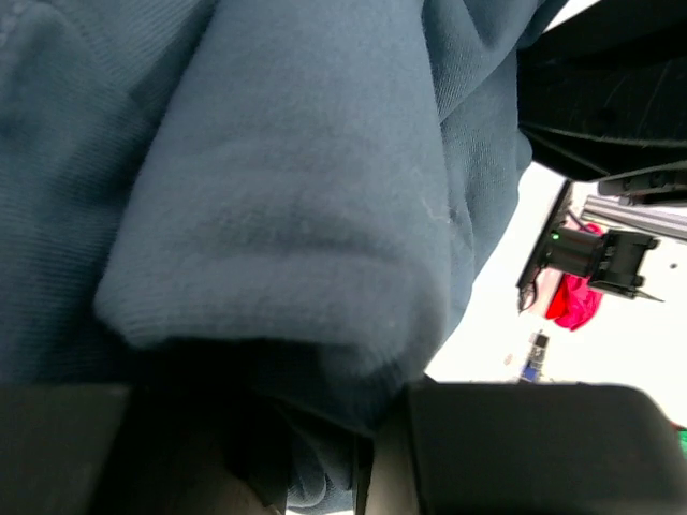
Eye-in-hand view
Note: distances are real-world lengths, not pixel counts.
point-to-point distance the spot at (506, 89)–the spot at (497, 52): 3 cm
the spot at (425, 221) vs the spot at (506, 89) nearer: The spot at (425, 221)
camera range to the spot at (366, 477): 6 cm
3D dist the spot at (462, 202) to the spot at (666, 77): 6 cm
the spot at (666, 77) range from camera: 11 cm
